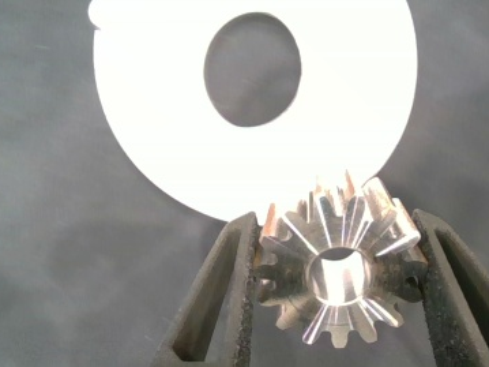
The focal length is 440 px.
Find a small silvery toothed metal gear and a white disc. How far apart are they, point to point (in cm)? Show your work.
Small silvery toothed metal gear: pixel (342, 265), depth ≈ 11.4 cm
White disc: pixel (226, 168), depth ≈ 20.9 cm
Difference in the image plane ≈ 6.0 cm
Depth difference = 20.9 - 11.4 = 9.5 cm
Distance = sqrt(difference in the image plane^2 + depth difference^2) = sqrt(6.0^2 + 9.5^2) = 11.2 cm
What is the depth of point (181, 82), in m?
0.201
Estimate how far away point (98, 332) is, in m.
0.247
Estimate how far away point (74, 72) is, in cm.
21.1
